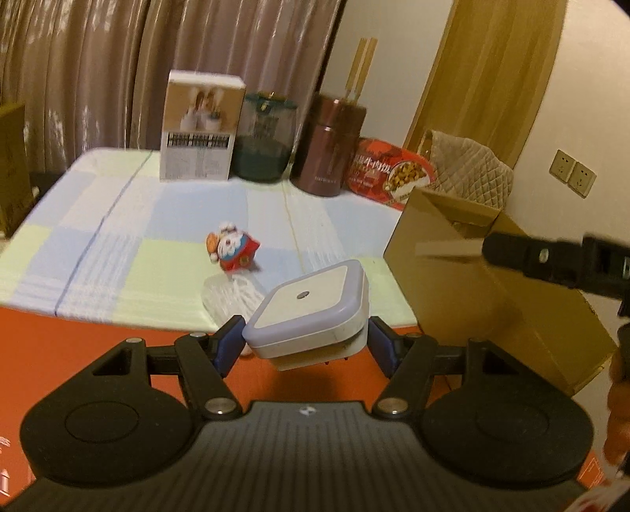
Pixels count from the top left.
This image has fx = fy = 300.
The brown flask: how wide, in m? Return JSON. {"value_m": 0.109}
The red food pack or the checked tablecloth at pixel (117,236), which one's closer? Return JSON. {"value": "checked tablecloth"}
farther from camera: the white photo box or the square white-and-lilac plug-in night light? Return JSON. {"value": "white photo box"}
